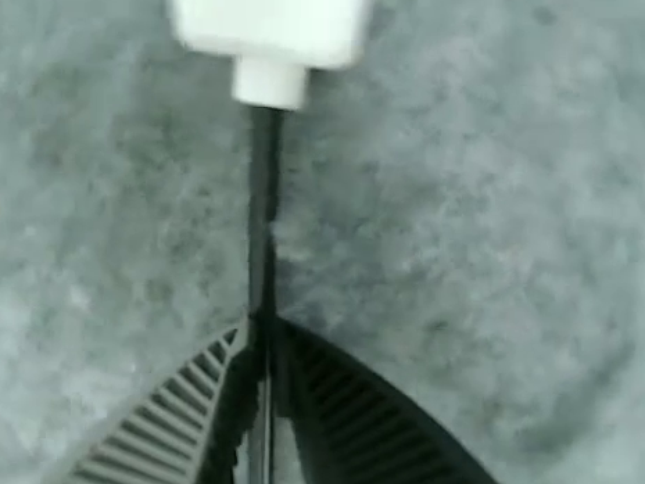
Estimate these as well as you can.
**Question:** Is the separation between the point at column 508, row 57 and the camera under 4 cm? Answer yes or no.
**Answer:** no

**Question:** How far off is the grey carpet located at column 551, row 185 from whoever took this picture? [centimetres] Reply in plain English.
**Answer:** Roughly 11.0 cm.

**Question:** distance from camera to the point at column 641, row 94? [centimetres] Reply in plain English.
**Answer:** Approximately 10.6 cm.

**Question:** Along the viewing direction, how far away is the point at column 240, row 258? [centimetres] Reply in plain English.
**Answer:** Estimated at 11.8 cm.

**Question:** From where the camera is, is the point at column 321, row 483 the more distant one compared to the point at column 387, row 118? Answer yes or no.
**Answer:** no

**Question:** Would you say the point at column 581, row 461 sits under 30 cm away from the camera? Answer yes or no.
**Answer:** yes

**Question:** Estimate the distance between the camera and the point at column 169, row 257. [centimetres] Reply in plain English.
**Answer:** Approximately 11.9 cm.

